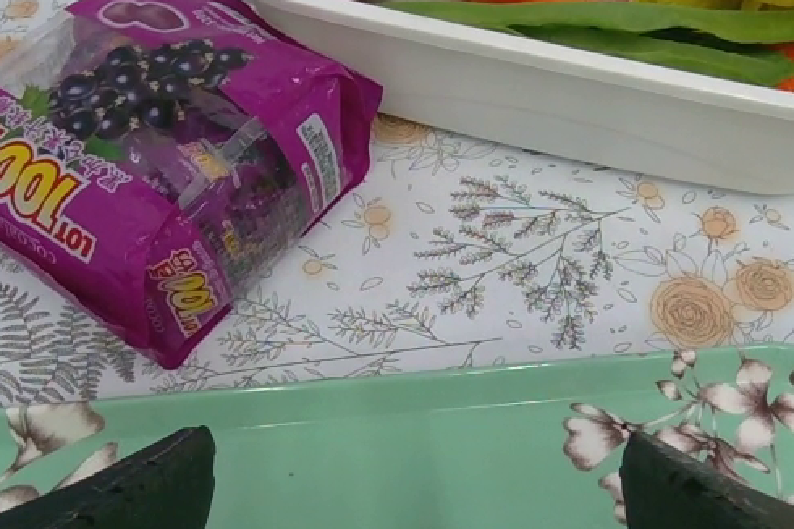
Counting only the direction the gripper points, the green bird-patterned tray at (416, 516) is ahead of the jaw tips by 4.7 cm.
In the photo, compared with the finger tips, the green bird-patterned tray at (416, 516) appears lower.
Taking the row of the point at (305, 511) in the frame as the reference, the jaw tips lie above it.
